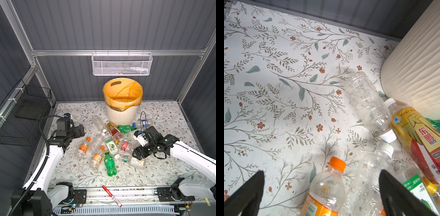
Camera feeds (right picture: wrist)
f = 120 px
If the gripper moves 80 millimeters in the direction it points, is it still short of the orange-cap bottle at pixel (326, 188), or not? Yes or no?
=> No.
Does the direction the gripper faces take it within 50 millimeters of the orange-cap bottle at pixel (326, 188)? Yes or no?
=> No.
